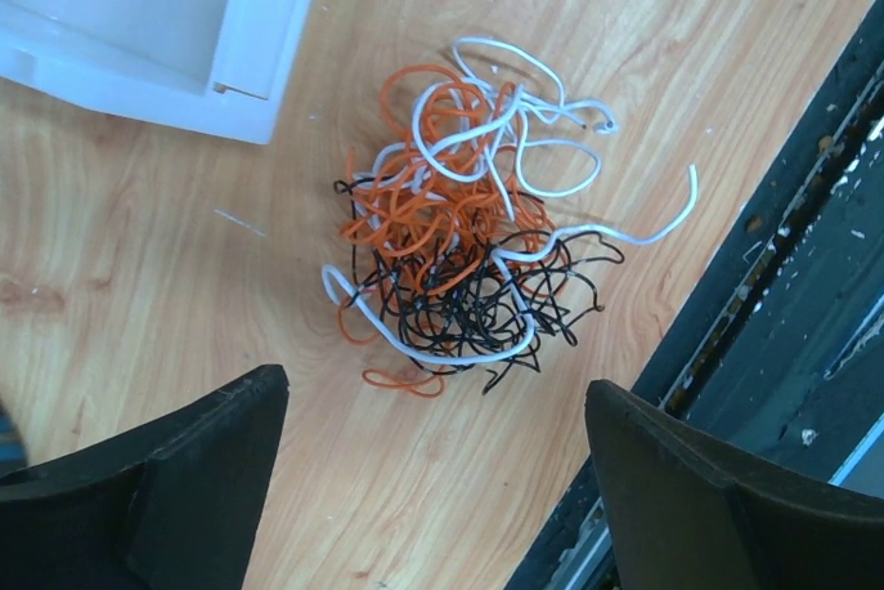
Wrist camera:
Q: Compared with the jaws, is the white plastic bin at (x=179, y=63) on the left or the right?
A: Left for the white plastic bin.
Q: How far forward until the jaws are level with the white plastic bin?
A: 12 centimeters forward.
